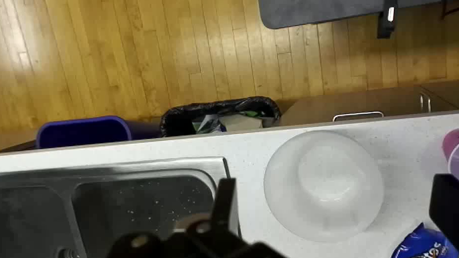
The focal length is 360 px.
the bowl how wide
21.4 cm

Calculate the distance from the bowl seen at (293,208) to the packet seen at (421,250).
24.6 cm

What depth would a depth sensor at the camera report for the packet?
66.5 cm

